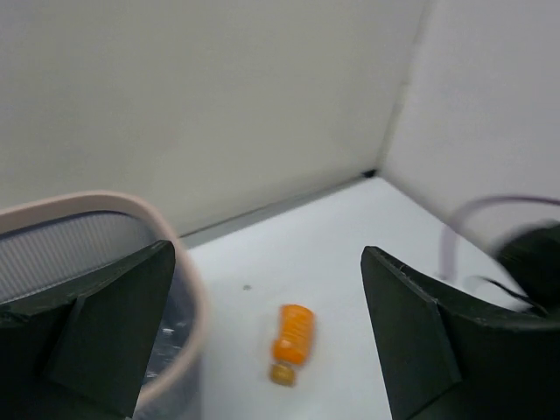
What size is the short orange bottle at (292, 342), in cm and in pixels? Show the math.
Physical span ≈ 12.2 cm
Edges: (283, 384), (301, 306)
Span in the image = √((301 - 283)² + (384 - 306)²) = 80 px
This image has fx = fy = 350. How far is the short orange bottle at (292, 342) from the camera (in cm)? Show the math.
Distance from the camera = focal length × physical span / span in the image = 350 × 12.2 / 80 = 53.4 cm
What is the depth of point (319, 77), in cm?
69.4
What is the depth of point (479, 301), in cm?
8.7
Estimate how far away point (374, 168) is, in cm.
102.1
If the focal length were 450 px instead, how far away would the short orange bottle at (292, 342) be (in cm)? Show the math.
Distance from the camera = focal length × physical span / span in the image = 450 × 12.2 / 80 = 68.6 cm
